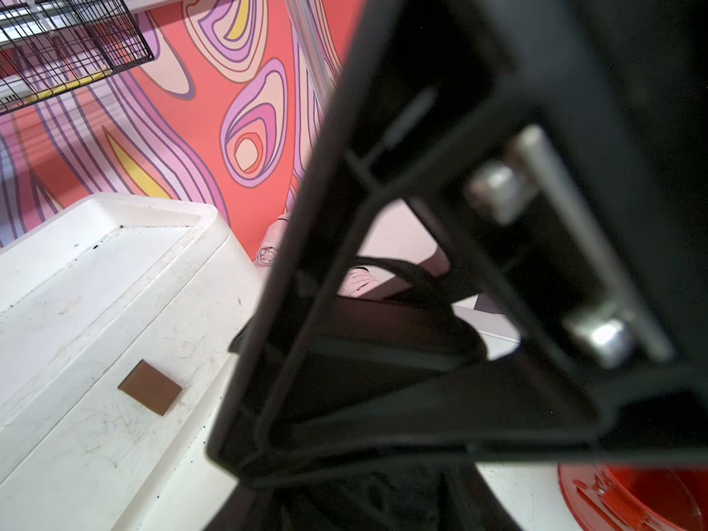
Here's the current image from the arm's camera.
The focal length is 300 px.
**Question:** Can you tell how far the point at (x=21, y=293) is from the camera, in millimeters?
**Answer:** 278 millimeters from the camera.

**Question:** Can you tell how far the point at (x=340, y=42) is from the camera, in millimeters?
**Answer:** 666 millimeters from the camera.

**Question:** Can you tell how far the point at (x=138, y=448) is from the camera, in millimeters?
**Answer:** 200 millimeters from the camera.

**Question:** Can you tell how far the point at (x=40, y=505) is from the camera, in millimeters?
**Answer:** 161 millimeters from the camera.

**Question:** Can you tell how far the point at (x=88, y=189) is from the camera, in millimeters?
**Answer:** 476 millimeters from the camera.

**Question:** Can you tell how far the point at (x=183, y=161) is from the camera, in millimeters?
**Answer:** 569 millimeters from the camera.

